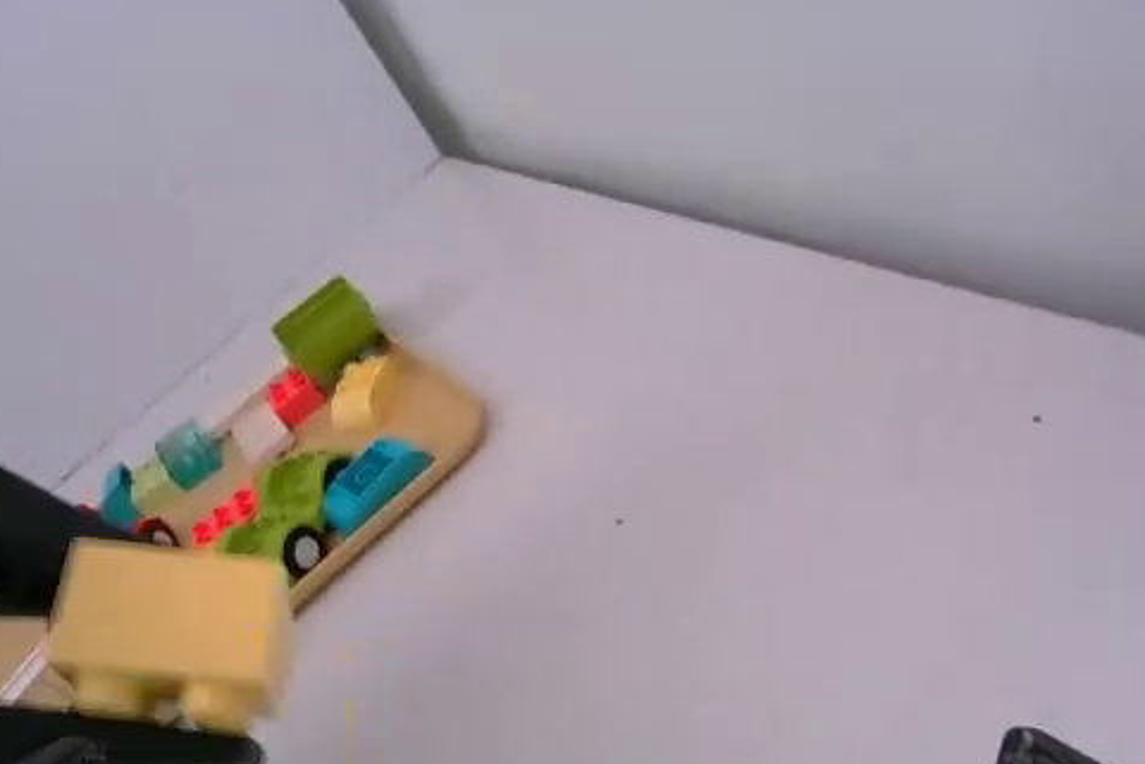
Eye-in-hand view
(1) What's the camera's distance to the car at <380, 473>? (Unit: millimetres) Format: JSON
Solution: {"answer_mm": 509}
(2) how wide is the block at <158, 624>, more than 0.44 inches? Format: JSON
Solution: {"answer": true}
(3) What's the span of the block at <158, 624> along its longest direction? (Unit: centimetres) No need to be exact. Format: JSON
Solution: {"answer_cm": 4}
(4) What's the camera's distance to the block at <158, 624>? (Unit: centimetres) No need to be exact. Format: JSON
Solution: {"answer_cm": 14}
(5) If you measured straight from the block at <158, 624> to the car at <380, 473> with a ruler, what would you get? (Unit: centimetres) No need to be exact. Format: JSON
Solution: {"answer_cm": 37}
